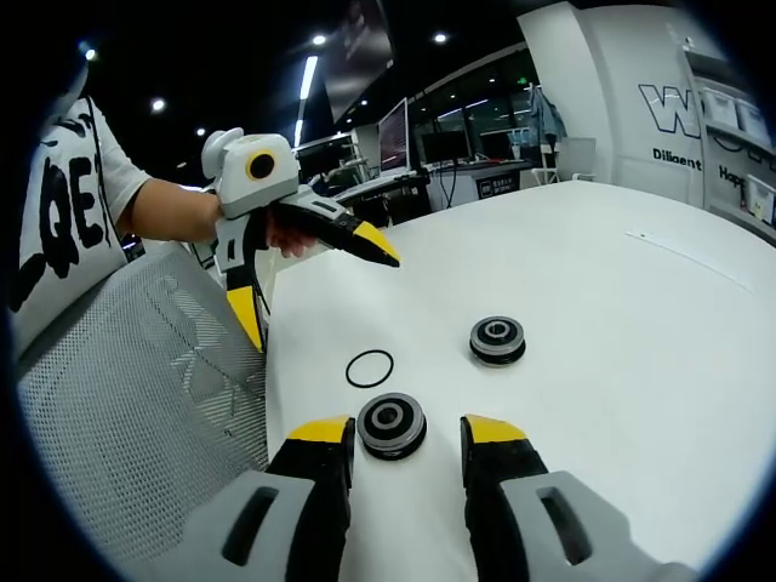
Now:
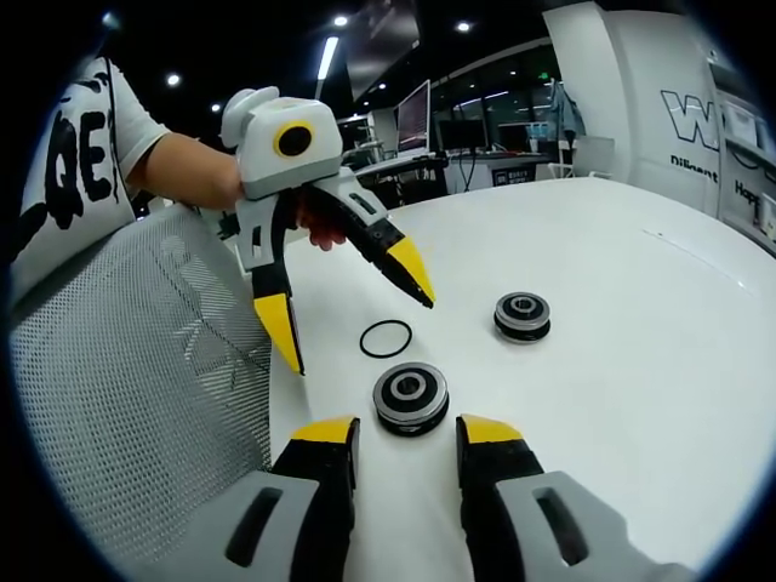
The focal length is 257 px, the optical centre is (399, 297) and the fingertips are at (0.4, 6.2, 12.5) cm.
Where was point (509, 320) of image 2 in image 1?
[484, 347]
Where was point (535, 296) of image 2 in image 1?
[508, 319]
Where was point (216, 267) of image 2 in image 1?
[207, 302]
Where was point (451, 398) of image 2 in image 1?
[429, 424]
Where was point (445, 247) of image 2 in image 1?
[425, 269]
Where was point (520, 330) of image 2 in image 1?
[495, 355]
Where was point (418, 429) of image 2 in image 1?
[400, 453]
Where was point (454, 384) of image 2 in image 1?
[432, 410]
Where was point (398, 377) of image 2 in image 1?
[378, 408]
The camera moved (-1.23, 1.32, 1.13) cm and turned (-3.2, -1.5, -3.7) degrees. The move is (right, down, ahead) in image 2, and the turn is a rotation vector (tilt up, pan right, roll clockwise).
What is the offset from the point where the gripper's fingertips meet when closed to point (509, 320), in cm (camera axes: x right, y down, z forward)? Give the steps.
In image 1: (484, 347)
Lens distortion: too large to triangulate
Estimated depth ≈ 16.5 cm
Right of the camera ≈ 7.6 cm
Down from the camera ≈ 1.6 cm
Offset = (right, down, depth) − fingertips = (7.6, 1.6, 16.5) − (0.4, 6.2, 12.5) = (7.2, -4.6, 4.0) cm
Would the fingertips close on that exact spot? no
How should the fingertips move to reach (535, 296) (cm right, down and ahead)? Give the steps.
In image 1: (508, 319)
Lens distortion: too large to triangulate
Estimated depth ≈ 17.9 cm
Right of the camera ≈ 10.5 cm
Down from the camera ≈ -0.1 cm
Offset = (right, down, depth) − fingertips = (10.5, -0.1, 17.9) − (0.4, 6.2, 12.5) = (10.1, -6.3, 5.4) cm
Would the fingertips close on that exact spot? no
